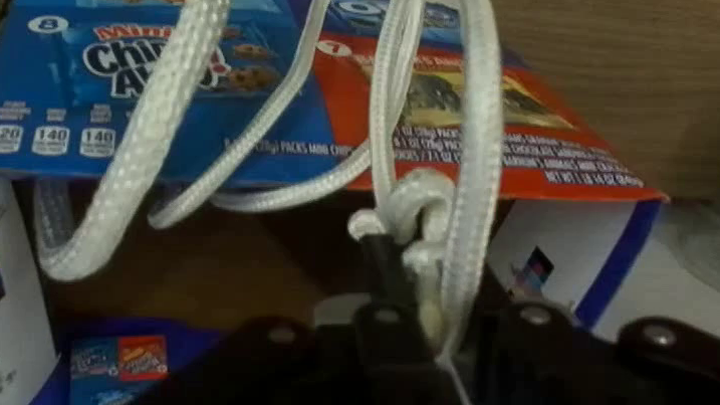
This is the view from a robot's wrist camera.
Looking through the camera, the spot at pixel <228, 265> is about 44.2 centimeters away.
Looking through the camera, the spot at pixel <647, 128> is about 54.7 centimeters away.
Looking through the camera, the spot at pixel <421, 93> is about 29.6 centimeters away.
